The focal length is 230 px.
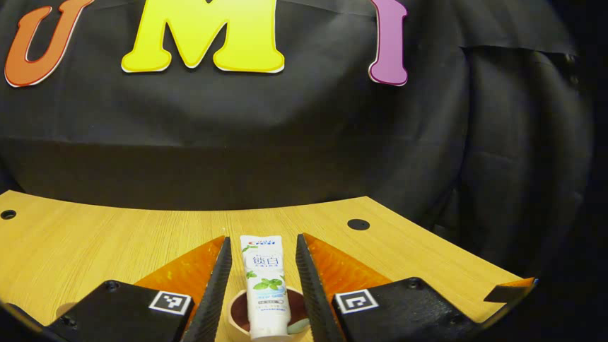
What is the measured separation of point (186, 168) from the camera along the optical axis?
1.316 ft

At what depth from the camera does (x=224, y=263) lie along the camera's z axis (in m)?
0.111

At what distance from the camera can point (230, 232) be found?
401 millimetres

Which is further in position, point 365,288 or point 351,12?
point 351,12

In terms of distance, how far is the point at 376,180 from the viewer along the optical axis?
1.975ft

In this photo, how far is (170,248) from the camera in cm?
31.0

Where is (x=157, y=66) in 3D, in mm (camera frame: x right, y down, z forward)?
(-270, -220, 313)

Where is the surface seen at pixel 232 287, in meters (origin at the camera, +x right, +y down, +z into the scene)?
(-0.088, 0.187, 0.265)

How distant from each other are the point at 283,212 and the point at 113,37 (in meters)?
0.577

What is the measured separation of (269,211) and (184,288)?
0.433m

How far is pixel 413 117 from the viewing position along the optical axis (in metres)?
0.560

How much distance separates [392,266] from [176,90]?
1.726 feet

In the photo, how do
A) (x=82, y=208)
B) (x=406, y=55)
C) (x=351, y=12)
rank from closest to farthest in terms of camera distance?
(x=82, y=208) < (x=351, y=12) < (x=406, y=55)

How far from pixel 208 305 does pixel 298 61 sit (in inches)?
19.22

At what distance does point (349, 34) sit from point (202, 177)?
0.502m

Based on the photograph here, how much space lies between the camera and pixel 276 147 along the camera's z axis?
0.466m

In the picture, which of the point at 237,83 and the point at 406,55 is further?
the point at 406,55

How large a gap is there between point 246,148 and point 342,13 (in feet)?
1.468

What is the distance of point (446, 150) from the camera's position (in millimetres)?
622

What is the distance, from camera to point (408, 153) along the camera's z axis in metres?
0.590

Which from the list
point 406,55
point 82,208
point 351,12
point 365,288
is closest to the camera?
point 365,288

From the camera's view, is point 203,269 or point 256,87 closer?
point 203,269

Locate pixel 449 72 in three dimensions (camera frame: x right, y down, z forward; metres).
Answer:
(0.501, -0.334, 0.561)
